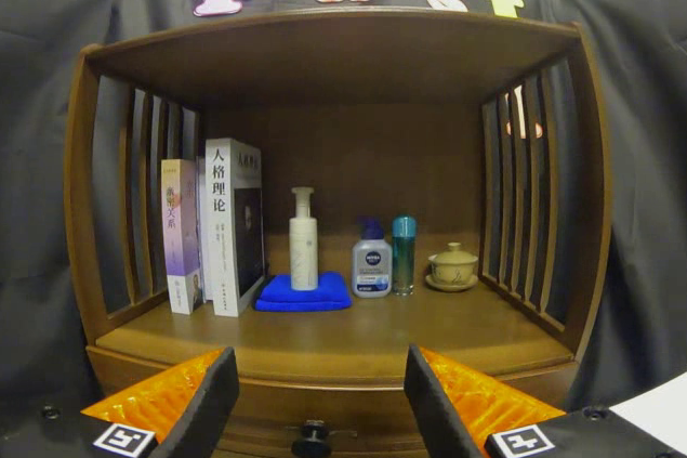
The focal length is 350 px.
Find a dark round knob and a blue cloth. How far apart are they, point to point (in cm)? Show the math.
Dark round knob: pixel (309, 449), depth ≈ 26.5 cm
Blue cloth: pixel (329, 298), depth ≈ 48.4 cm
Offset in the image plane ≈ 12.3 cm
Depth offset = 48.4 - 26.5 = 21.9 cm
Straight-line distance = √(offset in the image plane² + depth offset²) = √(12.3² + 21.9²) = 25.1 cm
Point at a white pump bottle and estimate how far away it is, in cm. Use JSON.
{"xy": [301, 224], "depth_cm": 53.7}
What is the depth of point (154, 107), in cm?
50.1
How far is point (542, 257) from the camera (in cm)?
40.5
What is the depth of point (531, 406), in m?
0.082
